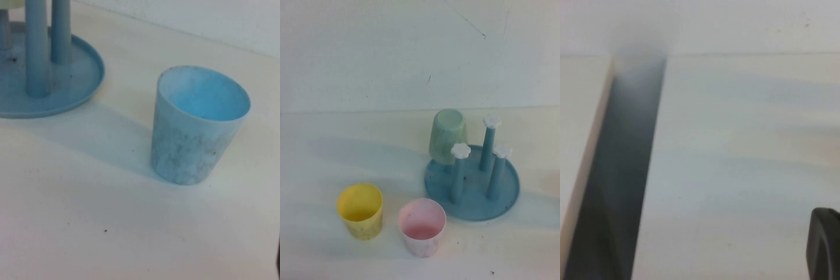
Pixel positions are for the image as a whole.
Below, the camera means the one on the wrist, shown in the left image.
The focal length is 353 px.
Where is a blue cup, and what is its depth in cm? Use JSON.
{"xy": [196, 124], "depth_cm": 27.1}
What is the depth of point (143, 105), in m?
0.41
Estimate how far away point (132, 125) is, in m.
0.38
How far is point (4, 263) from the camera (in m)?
0.24
